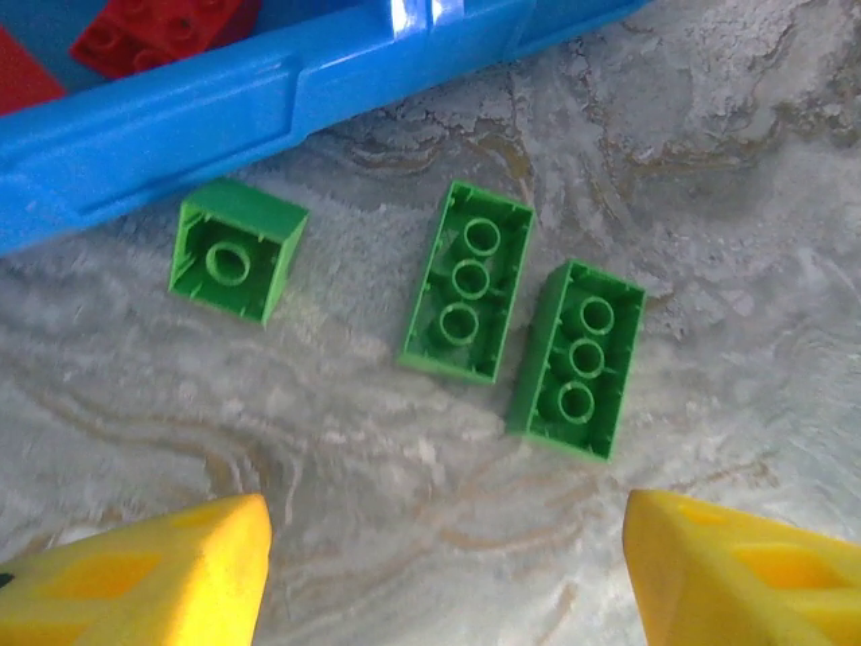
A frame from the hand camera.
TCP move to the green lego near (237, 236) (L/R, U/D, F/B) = 2.5 inches to the left / 1.0 inches up / 3.4 inches forward.
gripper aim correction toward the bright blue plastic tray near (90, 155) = 3.5 inches to the left / 2.1 inches up.
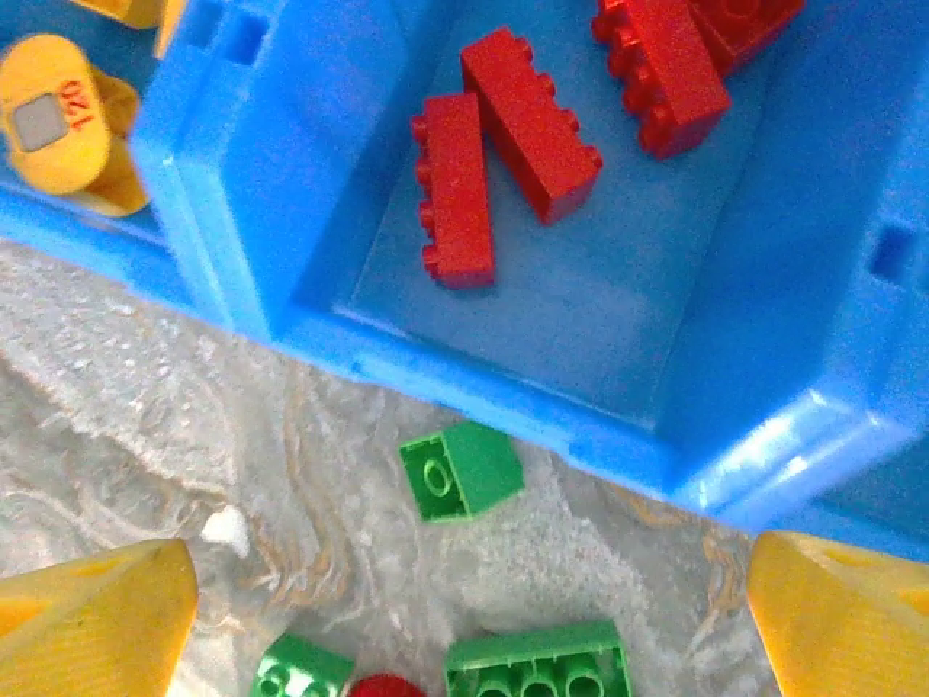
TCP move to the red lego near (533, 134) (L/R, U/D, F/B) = 0.9 inches to the right / 2.2 inches up / 5.6 inches forward.
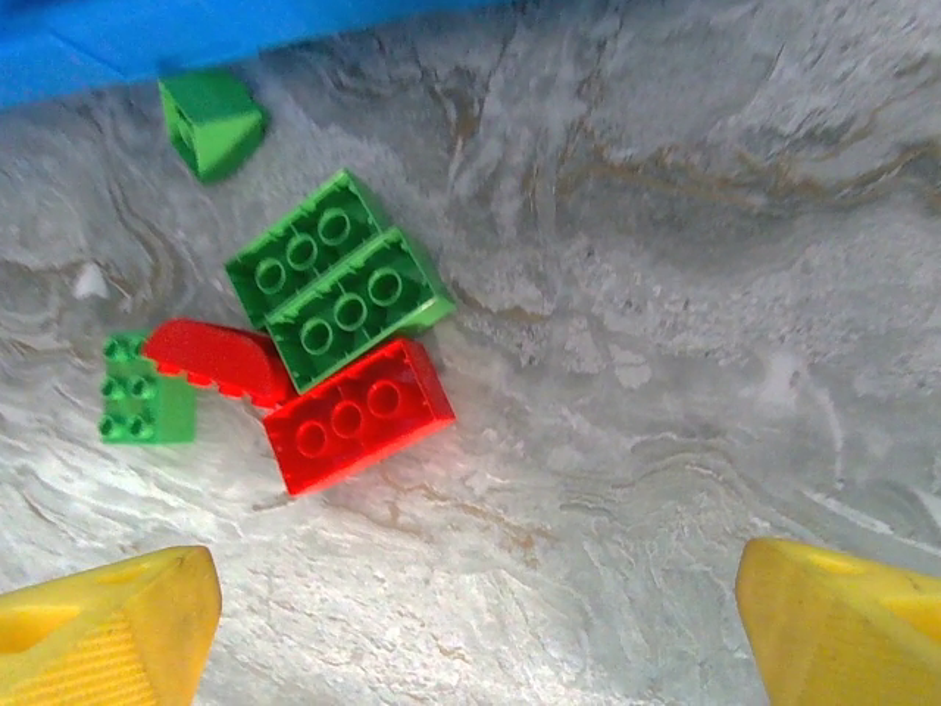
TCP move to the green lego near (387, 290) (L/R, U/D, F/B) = 1.2 inches to the left / 0.1 inches up / 5.1 inches forward.
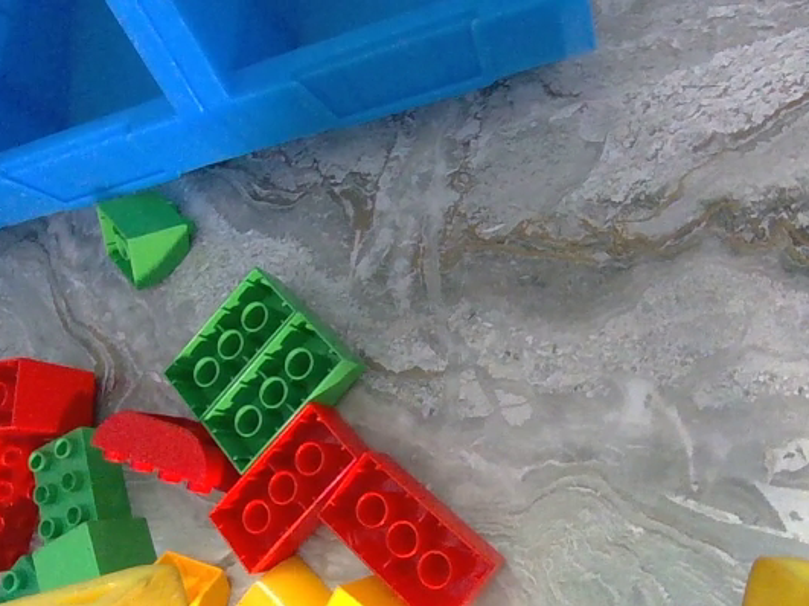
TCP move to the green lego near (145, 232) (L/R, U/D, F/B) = 5.8 inches to the left / 0.4 inches up / 8.2 inches forward.
